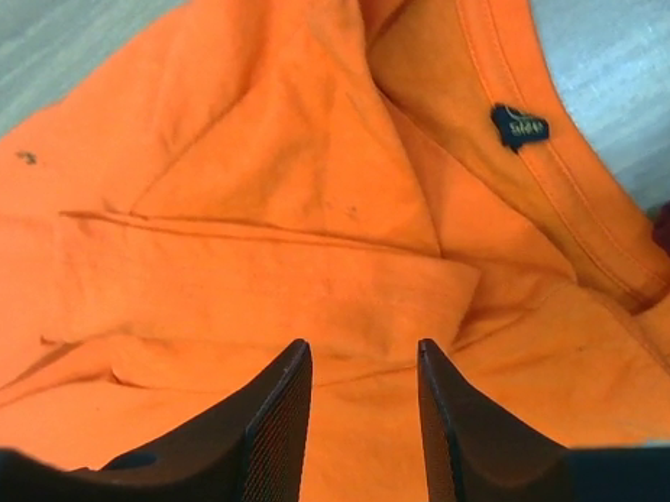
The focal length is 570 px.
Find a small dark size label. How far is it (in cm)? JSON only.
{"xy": [520, 129], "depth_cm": 19.5}
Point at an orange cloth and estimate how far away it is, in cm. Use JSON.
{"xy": [285, 167], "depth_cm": 20.4}
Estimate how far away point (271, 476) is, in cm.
9.6
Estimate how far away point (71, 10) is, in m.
0.24
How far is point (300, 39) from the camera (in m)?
0.19
